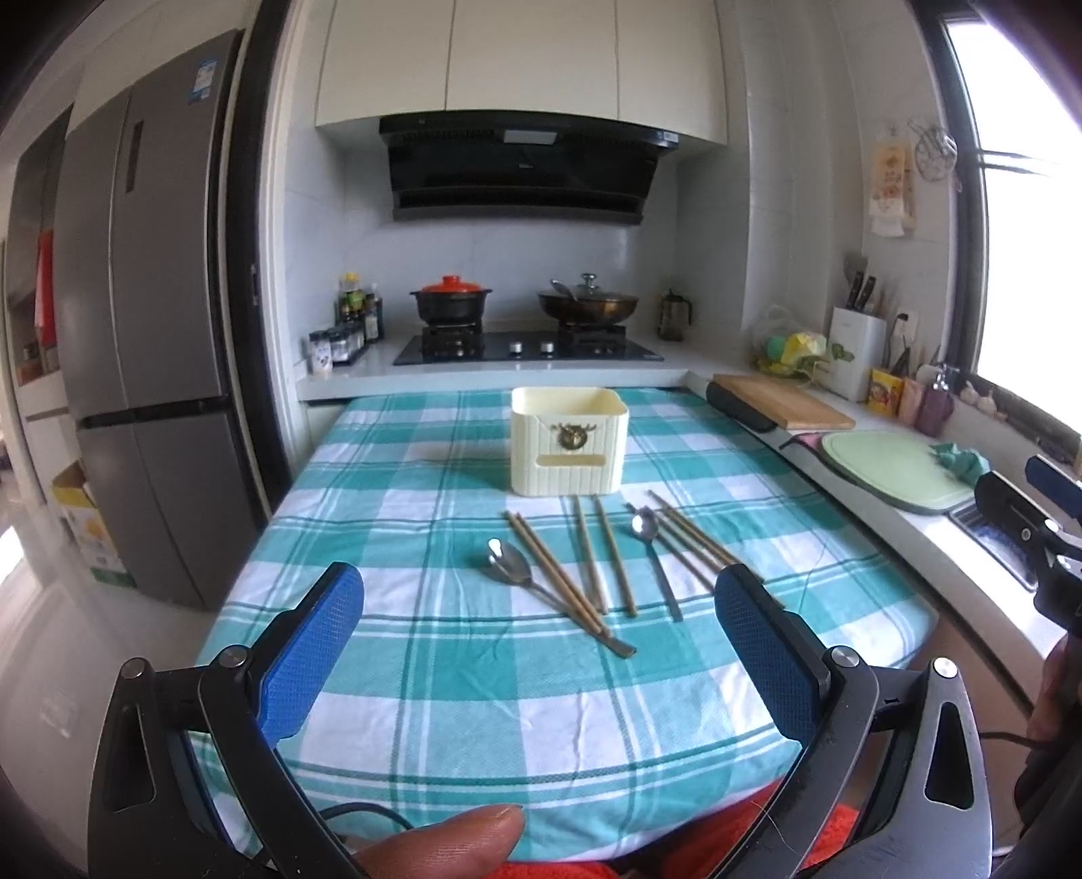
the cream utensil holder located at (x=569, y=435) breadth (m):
0.157
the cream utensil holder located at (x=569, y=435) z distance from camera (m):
0.555
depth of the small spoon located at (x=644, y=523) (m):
0.511
